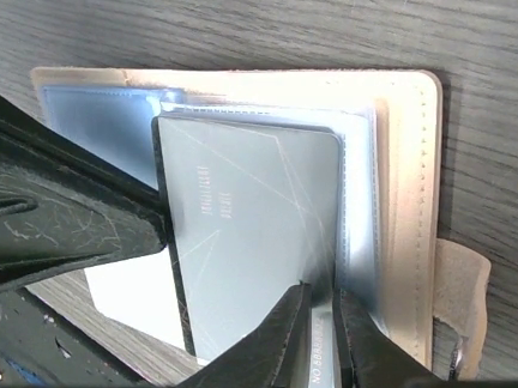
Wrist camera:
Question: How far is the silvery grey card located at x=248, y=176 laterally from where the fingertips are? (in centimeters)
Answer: Close to 2.0 cm to the left.

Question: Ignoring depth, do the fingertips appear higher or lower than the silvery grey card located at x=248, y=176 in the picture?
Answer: In the picture, the fingertips appear lower than the silvery grey card located at x=248, y=176.

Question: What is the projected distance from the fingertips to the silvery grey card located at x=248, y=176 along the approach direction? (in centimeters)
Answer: Around 2.8 cm to go.

